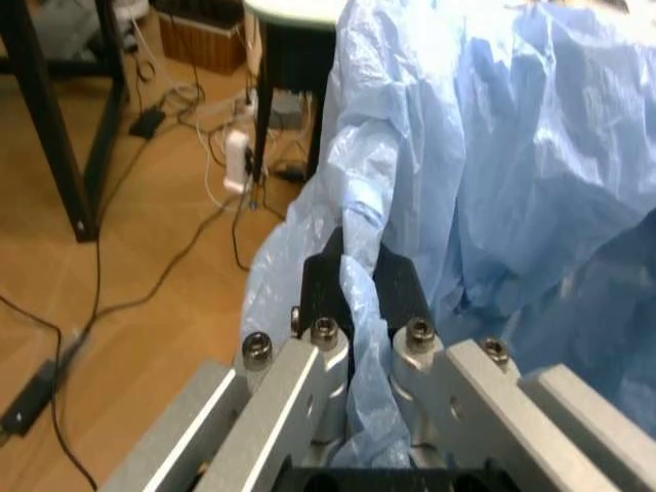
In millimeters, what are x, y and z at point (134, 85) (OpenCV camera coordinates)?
(-952, -606, 1625)

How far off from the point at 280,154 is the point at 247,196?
0.913 feet

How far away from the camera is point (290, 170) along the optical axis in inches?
55.25

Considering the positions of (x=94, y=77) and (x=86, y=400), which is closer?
(x=86, y=400)

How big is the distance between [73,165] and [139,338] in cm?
41.9

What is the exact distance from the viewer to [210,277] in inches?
41.67

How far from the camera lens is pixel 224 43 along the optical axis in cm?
174.9

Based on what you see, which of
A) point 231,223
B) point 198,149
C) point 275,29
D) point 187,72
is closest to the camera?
point 275,29

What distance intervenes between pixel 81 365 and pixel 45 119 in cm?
48.2

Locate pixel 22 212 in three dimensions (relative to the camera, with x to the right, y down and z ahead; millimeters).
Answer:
(-1013, -90, 1088)

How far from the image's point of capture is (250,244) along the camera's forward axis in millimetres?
1160

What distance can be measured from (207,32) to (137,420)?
150.3 cm

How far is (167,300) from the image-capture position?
0.986 meters

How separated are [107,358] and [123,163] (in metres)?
0.673

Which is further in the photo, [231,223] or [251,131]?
[251,131]

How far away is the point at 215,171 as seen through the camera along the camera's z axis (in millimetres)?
1352

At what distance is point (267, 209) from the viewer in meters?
1.275

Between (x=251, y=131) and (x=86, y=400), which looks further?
(x=251, y=131)

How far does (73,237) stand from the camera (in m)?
1.063

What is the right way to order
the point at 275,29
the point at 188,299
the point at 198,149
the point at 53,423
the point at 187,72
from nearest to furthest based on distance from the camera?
the point at 275,29 → the point at 53,423 → the point at 188,299 → the point at 198,149 → the point at 187,72

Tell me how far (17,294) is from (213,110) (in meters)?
0.970

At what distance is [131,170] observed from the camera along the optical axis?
1277 mm

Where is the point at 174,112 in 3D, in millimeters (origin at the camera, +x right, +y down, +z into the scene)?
(-714, -480, 1544)
